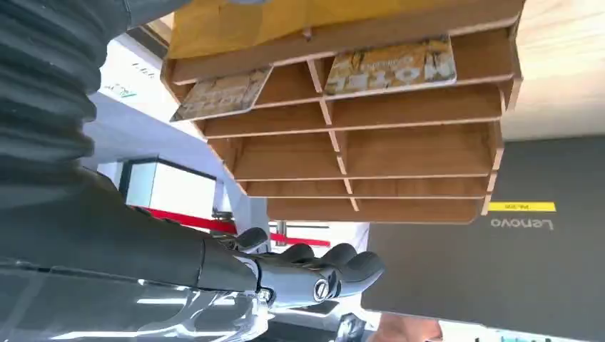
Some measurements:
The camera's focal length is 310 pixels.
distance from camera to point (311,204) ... 262 millimeters
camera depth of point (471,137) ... 182 millimeters
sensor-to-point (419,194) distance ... 203 millimeters
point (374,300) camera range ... 373 millimeters
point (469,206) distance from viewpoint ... 216 millimeters
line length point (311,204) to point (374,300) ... 188 millimeters
